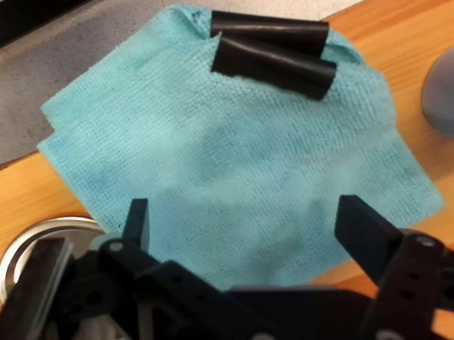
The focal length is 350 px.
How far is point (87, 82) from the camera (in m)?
0.18
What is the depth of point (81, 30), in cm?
72.2
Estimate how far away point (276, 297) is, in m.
0.09
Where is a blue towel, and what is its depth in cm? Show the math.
Location: (243, 155)
Edge pixels: (142, 27), (333, 266)
Size in the image = sqrt((333 - 142)^2 + (266 - 27)^2) = 306 px
Physical size ≈ 16.3 cm
Distance from the camera = focal length * physical size / size in the image = 350 * 16.3 / 306 = 18.6 cm
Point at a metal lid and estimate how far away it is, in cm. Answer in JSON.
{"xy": [78, 229], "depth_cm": 20.6}
